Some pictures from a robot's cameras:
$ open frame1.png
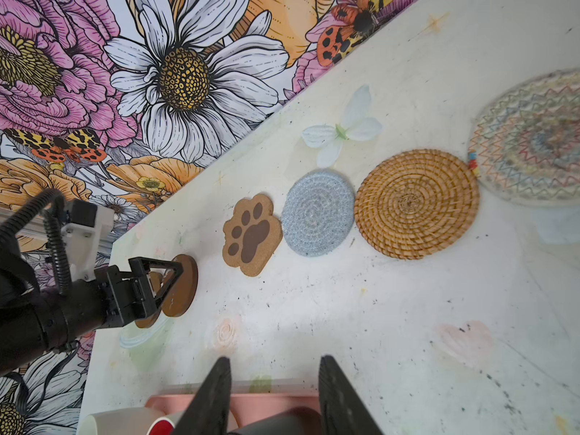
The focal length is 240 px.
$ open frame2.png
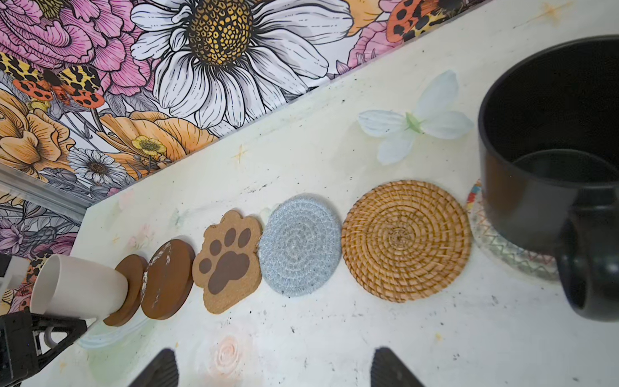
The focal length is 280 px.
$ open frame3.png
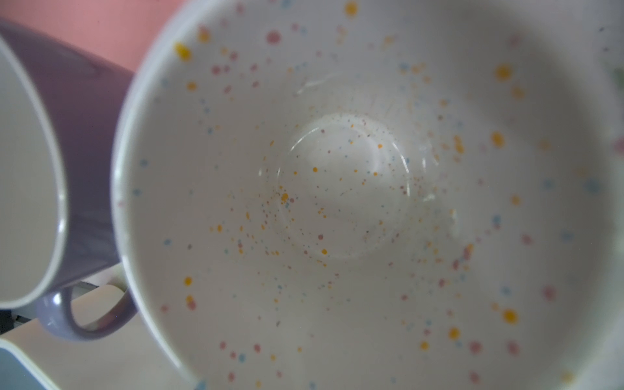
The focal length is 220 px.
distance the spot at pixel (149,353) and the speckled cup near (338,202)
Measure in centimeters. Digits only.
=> 16.9
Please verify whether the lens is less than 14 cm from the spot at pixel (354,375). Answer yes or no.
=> Yes
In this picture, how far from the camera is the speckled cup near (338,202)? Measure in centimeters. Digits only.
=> 12.0
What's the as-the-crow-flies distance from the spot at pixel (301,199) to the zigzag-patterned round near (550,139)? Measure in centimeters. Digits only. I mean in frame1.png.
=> 22.9
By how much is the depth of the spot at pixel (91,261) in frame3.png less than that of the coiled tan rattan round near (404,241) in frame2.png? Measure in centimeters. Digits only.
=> 19.0
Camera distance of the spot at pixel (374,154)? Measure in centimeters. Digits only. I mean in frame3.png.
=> 11.1
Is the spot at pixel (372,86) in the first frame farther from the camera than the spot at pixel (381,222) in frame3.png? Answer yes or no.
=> Yes
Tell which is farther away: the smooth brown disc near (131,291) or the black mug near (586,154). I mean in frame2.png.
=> smooth brown disc
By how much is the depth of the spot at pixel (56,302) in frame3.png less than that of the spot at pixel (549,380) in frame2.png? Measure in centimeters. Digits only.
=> 10.5
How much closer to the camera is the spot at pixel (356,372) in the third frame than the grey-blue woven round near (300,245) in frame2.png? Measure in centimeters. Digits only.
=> 24.5
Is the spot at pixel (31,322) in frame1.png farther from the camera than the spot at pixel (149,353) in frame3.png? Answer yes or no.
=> Yes
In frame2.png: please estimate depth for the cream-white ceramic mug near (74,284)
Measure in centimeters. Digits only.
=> 33.6
